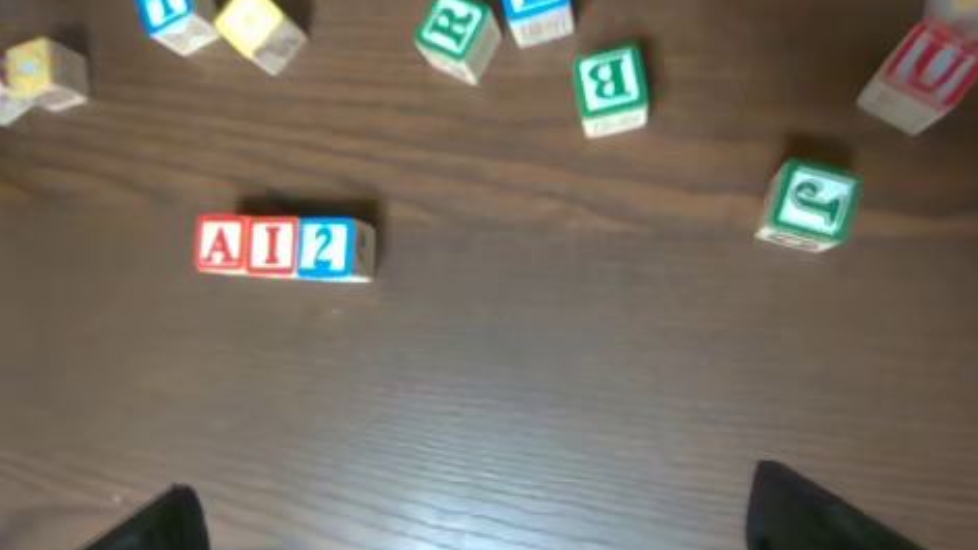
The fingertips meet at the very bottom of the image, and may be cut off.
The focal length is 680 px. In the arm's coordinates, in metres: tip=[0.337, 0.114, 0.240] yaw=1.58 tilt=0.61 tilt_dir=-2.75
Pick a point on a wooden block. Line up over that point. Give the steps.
Wooden block: pixel (457, 40)
Where the gripper would land: (588, 422)
Error right in the picture: about -0.056 m
Error up in the picture: about 0.184 m
Picture right, in the arm's axes = (cos(yaw), sin(yaw)) = (cos(1.58), sin(1.58)) = (-0.009, 1.000)
Picture up, in the arm's axes = (-sin(yaw), cos(yaw)) = (-1.000, -0.009)
Move = error right * picture right + error up * picture up = -0.056 * (-0.009, 1.000) + 0.184 * (-1.000, -0.009) = (-0.183, -0.058) m
Goal = tip + move = (0.337, 0.114) + (-0.183, -0.058) = (0.154, 0.056) m
Distance to move = sqrt((-0.183)^2 + (-0.058)^2) = 0.192 m
Already lined up (within 0.02 m)? 0.192 >= 0.02, so no
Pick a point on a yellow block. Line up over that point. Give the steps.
Yellow block: pixel (250, 19)
Where the gripper would land: (588, 422)
Error right in the picture: about -0.170 m
Error up in the picture: about 0.210 m
Picture right, in the arm's axes = (cos(yaw), sin(yaw)) = (cos(1.58), sin(1.58)) = (-0.009, 1.000)
Picture up, in the arm's axes = (-sin(yaw), cos(yaw)) = (-1.000, -0.009)
Move = error right * picture right + error up * picture up = -0.170 * (-0.009, 1.000) + 0.210 * (-1.000, -0.009) = (-0.208, -0.172) m
Goal = tip + move = (0.337, 0.114) + (-0.208, -0.172) = (0.129, -0.058) m
Distance to move = sqrt((-0.208)^2 + (-0.172)^2) = 0.270 m
Already lined up (within 0.02 m)? 0.270 >= 0.02, so no
